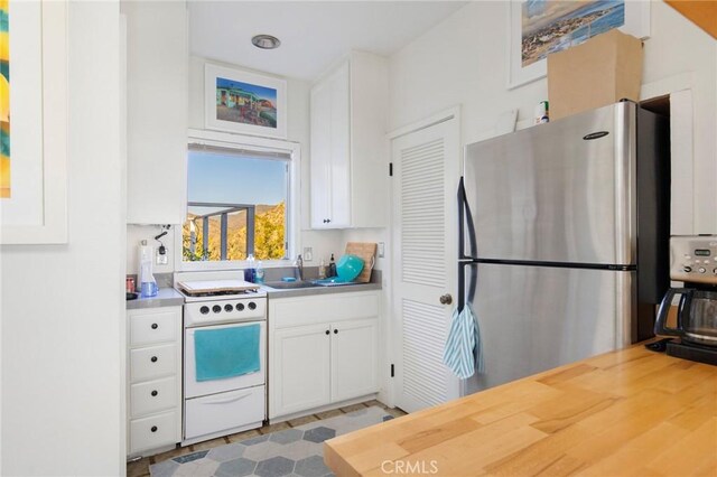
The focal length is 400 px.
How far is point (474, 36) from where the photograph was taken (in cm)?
236

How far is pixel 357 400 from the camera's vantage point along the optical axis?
3.08 metres

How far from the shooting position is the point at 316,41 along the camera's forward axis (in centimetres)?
284

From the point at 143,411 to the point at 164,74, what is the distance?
201cm

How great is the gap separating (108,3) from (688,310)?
6.47 ft

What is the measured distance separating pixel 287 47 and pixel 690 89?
8.00ft

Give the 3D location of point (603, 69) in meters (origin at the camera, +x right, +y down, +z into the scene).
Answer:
(0.88, -0.61, 1.43)

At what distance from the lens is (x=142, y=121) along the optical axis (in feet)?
7.83

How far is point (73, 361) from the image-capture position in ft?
3.94

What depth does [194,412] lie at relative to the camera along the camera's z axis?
8.03ft

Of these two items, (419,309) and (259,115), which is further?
(259,115)

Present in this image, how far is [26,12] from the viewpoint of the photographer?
3.71ft

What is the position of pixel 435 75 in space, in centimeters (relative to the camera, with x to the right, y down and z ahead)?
(51, -109, 265)

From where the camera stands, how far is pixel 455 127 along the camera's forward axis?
8.06 feet

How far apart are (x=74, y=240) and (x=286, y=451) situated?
180 centimetres

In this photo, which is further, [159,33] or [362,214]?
[362,214]

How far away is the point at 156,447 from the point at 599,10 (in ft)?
10.6

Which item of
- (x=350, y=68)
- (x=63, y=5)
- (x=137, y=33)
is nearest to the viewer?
(x=63, y=5)

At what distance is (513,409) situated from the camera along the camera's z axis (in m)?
0.77

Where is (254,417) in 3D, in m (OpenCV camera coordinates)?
(-0.69, 1.19, 2.64)

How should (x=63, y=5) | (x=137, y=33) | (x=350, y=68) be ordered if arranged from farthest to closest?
(x=350, y=68)
(x=137, y=33)
(x=63, y=5)

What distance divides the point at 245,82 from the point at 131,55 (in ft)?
3.42

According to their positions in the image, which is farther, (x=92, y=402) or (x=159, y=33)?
(x=159, y=33)
